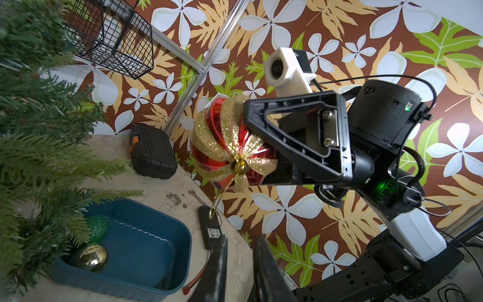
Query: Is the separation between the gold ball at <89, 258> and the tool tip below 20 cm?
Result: no
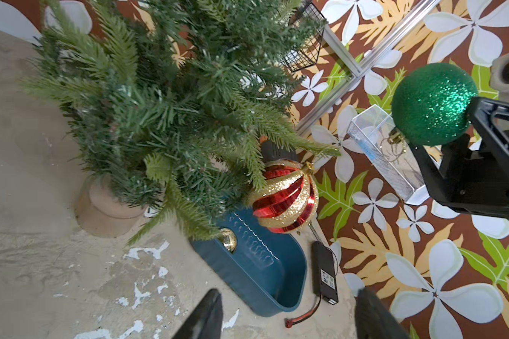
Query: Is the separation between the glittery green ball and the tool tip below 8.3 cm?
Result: no
